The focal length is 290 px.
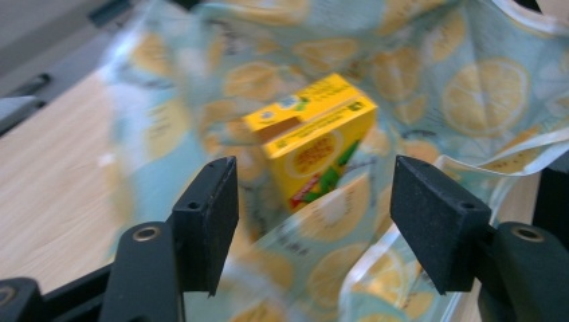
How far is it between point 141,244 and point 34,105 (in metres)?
1.96

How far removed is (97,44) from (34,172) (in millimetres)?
2023

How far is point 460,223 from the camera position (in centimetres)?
6.3

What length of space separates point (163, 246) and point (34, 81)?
7.746 feet

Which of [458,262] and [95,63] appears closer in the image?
[458,262]

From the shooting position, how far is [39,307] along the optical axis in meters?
0.06

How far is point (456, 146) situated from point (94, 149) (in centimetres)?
39.6

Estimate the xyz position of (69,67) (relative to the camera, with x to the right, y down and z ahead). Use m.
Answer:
(-1.354, -0.588, 1.813)

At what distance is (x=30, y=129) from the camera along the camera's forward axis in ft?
1.36

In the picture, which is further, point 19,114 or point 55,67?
point 55,67

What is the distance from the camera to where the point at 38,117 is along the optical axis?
0.43 m

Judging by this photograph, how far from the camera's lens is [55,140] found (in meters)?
0.38

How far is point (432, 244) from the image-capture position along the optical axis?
74 millimetres

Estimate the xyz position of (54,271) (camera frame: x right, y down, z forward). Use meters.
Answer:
(-0.207, 0.099, 0.259)

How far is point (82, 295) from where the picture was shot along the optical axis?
64 millimetres

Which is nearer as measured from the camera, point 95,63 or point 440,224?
point 440,224

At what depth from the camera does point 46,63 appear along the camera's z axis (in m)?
1.20

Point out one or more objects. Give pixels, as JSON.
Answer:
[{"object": "box", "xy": [316, 134]}]
